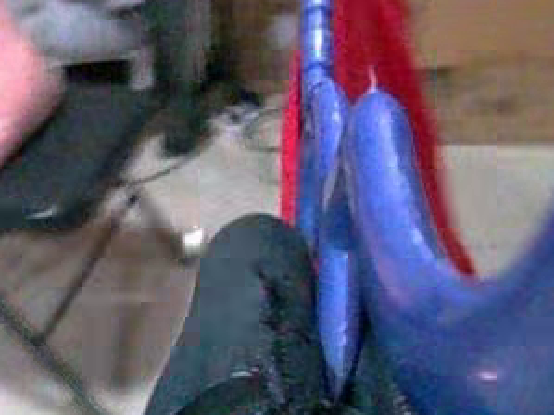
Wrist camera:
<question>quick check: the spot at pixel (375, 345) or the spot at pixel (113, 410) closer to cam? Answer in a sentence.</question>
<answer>Between the spot at pixel (375, 345) and the spot at pixel (113, 410), the lens is nearest to the spot at pixel (375, 345).</answer>
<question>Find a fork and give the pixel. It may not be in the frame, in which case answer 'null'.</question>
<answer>null</answer>
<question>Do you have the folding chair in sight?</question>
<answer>yes</answer>
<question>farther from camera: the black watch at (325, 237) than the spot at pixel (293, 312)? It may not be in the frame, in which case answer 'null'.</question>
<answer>null</answer>
